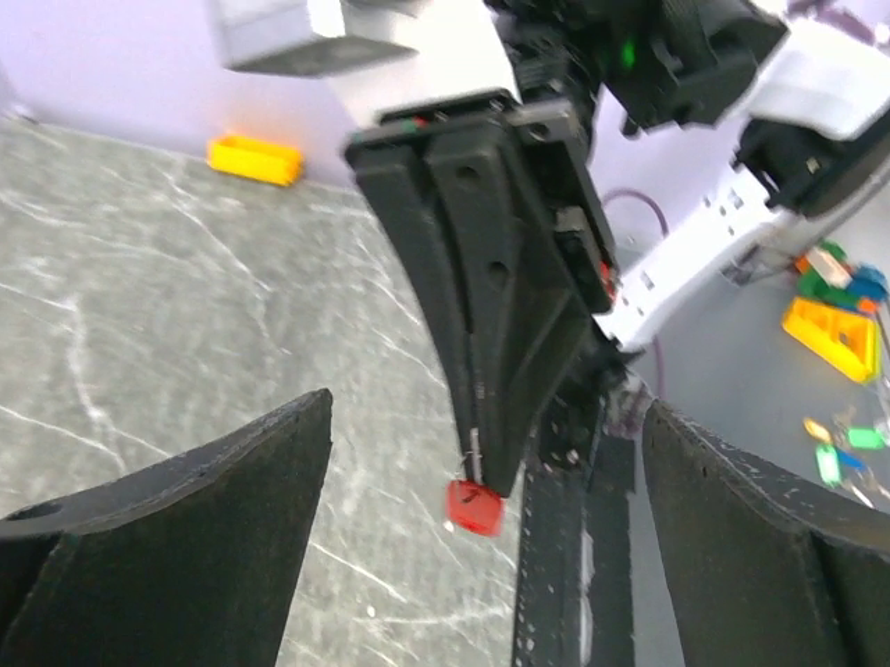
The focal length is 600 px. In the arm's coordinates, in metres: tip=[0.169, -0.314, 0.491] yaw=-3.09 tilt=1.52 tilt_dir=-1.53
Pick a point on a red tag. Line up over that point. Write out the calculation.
Red tag: at (474, 507)
Going straight down, the gripper lands at: (386, 666)
Error right in the picture ≈ 0.011 m
Error up in the picture ≈ 0.005 m
Picture right, in the arm's axes = (cos(yaw), sin(yaw)) = (cos(-3.09), sin(-3.09)) = (-0.999, -0.052)
Picture up, in the arm's axes = (-sin(yaw), cos(yaw)) = (0.052, -0.999)
Move = error right × picture right + error up × picture up = 0.011 × (-0.999, -0.052) + 0.005 × (0.052, -0.999) = (-0.011, -0.006) m
Target = tip + move = (0.169, -0.314) + (-0.011, -0.006) = (0.158, -0.320) m
Distance to move = √((-0.011)² + (-0.006)²) = 0.013 m
Lined up to begin with (within 0.02 m)? 0.013 < 0.02, so yes
